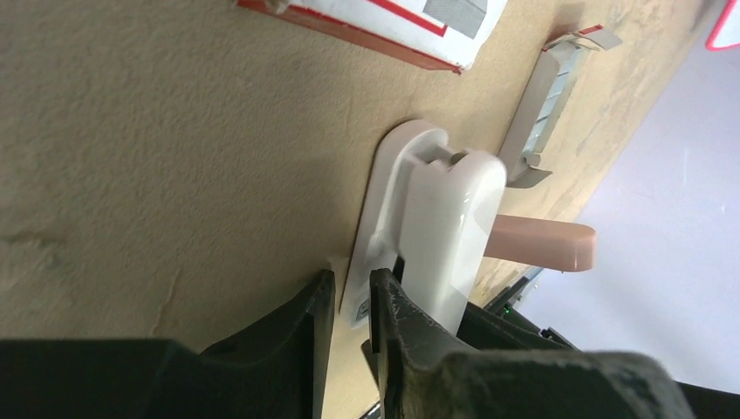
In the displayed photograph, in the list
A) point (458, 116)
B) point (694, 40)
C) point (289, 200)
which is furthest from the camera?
point (694, 40)

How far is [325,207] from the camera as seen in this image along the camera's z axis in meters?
0.124

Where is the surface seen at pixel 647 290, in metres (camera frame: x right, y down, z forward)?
(0.495, 0.140, 0.676)

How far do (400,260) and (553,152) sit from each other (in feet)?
0.722

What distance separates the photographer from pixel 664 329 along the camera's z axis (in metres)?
0.670

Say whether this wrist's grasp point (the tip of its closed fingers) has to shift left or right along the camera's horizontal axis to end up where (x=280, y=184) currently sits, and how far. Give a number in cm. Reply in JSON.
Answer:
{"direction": "left", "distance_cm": 1.8}

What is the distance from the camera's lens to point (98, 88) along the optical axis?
6.1cm

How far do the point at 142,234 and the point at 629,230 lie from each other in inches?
30.74

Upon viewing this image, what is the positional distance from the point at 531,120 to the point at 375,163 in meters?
0.105

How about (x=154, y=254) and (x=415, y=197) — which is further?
(x=415, y=197)

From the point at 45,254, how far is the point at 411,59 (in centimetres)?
9.4

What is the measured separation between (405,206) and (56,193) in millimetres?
91

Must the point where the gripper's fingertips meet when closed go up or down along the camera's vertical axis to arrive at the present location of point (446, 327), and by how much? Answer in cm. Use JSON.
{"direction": "down", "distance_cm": 1.9}

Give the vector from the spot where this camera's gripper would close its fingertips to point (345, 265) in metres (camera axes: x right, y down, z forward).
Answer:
(-0.005, -0.003, 0.008)

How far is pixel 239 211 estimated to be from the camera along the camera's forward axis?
0.322ft

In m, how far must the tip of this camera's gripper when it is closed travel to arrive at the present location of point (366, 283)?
0.011

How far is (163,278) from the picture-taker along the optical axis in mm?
93

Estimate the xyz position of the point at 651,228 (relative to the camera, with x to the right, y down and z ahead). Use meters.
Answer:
(0.481, 0.026, 0.647)

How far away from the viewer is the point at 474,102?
15.8cm

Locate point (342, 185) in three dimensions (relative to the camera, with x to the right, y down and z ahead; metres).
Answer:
(-0.011, -0.009, 0.124)

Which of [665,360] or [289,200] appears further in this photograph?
[665,360]

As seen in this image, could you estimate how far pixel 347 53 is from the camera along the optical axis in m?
0.094

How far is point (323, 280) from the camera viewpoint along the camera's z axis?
125 millimetres

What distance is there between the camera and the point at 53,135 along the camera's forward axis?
6.0 cm

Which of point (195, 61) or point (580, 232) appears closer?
point (195, 61)

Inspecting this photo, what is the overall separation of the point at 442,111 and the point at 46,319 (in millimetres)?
130

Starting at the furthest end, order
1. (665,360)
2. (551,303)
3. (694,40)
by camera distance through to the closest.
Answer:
(551,303)
(665,360)
(694,40)
